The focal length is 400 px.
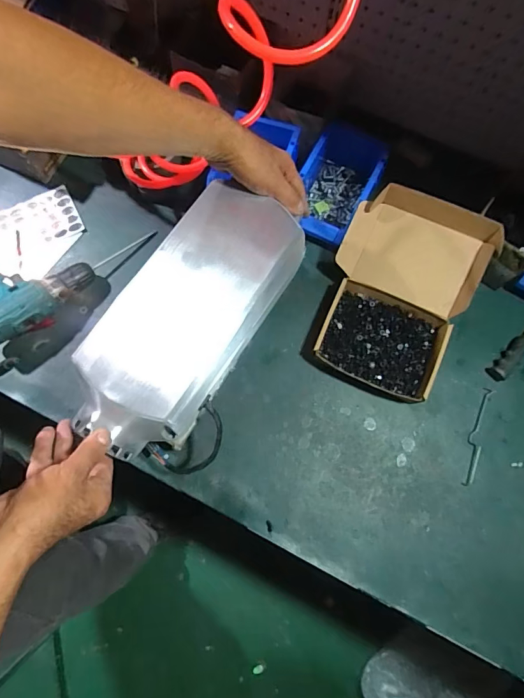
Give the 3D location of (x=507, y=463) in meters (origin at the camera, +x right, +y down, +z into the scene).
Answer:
(0.366, 0.171, 0.594)

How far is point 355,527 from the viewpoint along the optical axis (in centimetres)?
56.4

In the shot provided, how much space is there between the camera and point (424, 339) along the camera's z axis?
24.79 inches

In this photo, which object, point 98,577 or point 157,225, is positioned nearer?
point 157,225

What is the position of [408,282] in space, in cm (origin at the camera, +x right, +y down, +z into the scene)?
(22.6, -10.3, 61.2)

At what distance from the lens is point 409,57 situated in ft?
2.094

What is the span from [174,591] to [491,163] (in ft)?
4.310

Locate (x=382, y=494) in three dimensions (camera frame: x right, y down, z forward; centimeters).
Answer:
(17.5, 21.2, 57.8)

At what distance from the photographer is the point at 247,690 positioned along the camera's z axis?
1108mm

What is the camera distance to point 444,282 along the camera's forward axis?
60.0 cm

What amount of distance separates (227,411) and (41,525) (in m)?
0.307

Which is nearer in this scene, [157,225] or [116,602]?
[157,225]

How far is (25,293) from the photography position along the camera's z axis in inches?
23.13

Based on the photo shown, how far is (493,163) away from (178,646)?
1412 millimetres

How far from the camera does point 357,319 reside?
63.6cm

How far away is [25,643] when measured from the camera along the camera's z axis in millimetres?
534

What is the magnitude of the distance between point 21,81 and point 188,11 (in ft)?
1.962

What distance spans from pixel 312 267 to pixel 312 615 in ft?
3.380

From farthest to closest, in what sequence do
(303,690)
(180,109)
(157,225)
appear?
(303,690) > (157,225) > (180,109)

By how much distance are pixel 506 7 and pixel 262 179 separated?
0.426 meters

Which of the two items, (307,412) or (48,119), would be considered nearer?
(48,119)

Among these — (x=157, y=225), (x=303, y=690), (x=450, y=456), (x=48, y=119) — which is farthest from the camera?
(x=303, y=690)

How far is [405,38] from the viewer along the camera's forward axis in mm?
617
